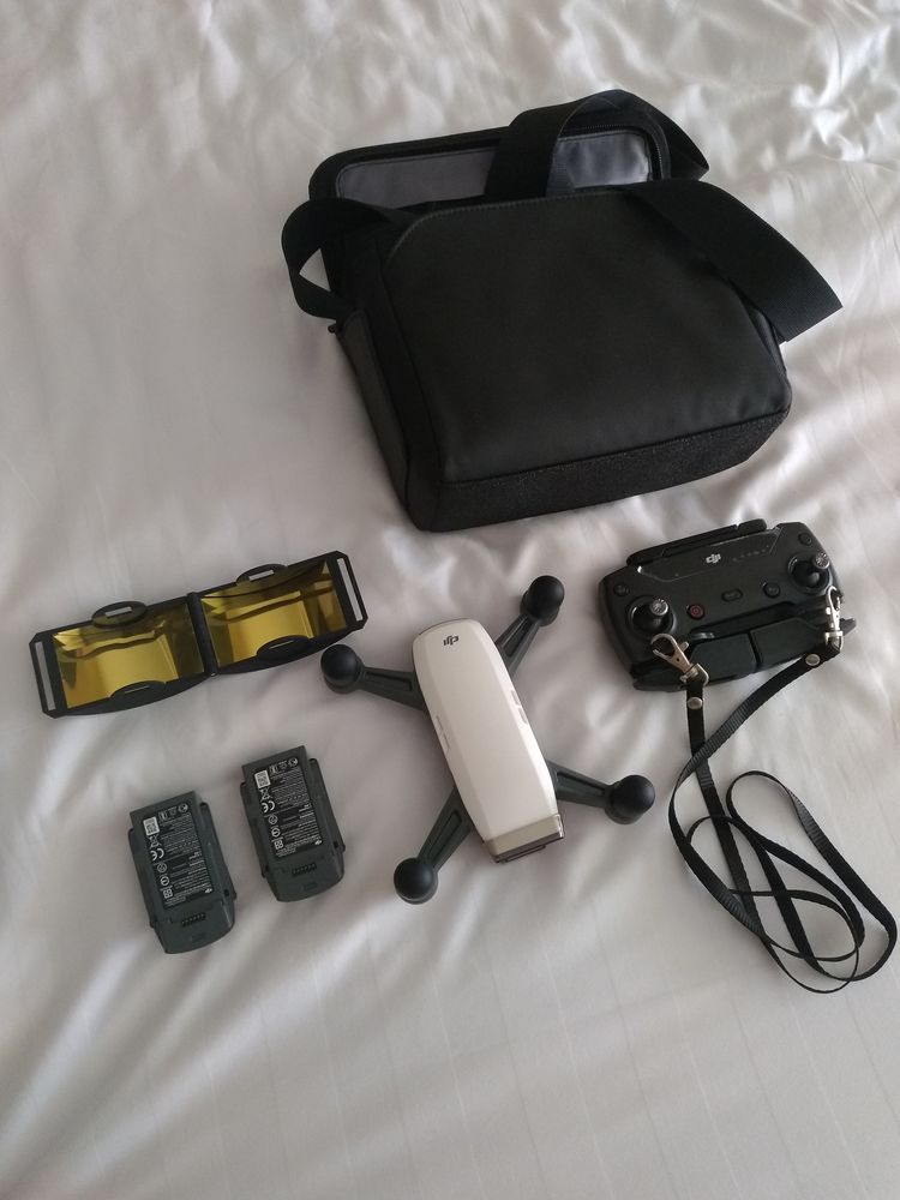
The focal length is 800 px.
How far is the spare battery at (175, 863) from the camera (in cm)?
41.0
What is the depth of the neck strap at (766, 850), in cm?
43.0
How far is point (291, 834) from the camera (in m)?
0.408
